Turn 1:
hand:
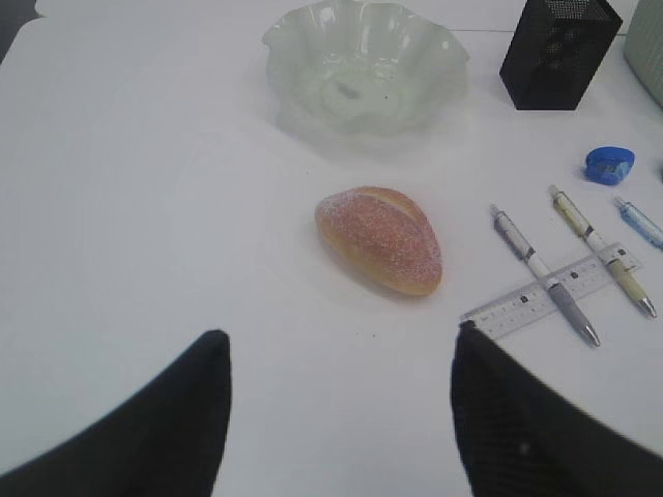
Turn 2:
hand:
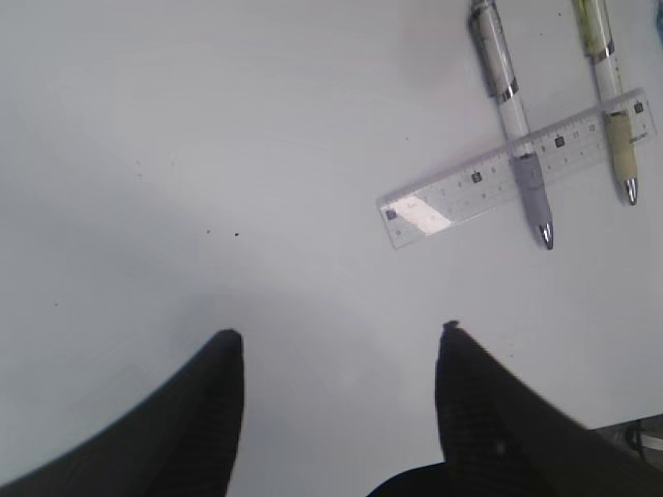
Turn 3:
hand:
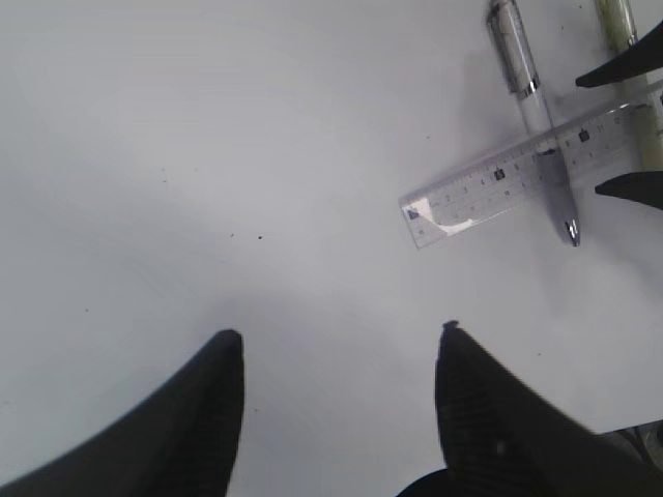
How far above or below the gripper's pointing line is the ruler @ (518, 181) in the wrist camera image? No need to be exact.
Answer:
A correction of 4 millimeters up.
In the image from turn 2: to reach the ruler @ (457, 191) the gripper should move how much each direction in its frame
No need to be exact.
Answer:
60 millimeters right, 0 millimeters up and 144 millimeters forward in the gripper frame.
